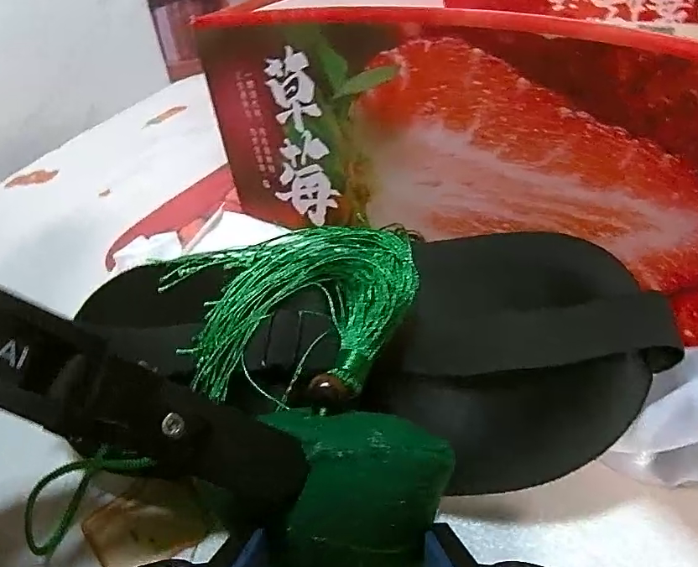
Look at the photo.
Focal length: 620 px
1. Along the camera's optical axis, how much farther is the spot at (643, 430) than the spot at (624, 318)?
3.1 centimeters.
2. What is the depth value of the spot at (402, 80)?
23.6 centimeters.
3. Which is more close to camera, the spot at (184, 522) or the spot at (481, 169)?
The spot at (184, 522).
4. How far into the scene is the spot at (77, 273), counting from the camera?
36.7 centimeters.
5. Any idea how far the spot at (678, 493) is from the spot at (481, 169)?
13.8 centimeters.
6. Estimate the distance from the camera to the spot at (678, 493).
18.4 centimeters.
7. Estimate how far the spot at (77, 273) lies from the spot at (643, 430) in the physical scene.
32.6 centimeters.
